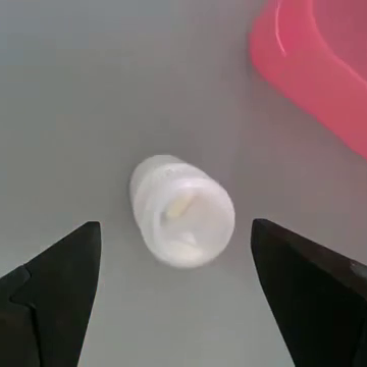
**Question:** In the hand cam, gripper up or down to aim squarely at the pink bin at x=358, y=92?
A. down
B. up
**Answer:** B. up

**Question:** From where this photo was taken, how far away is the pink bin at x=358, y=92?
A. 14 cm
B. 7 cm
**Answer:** A. 14 cm

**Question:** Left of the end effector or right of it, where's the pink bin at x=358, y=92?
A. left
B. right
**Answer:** B. right

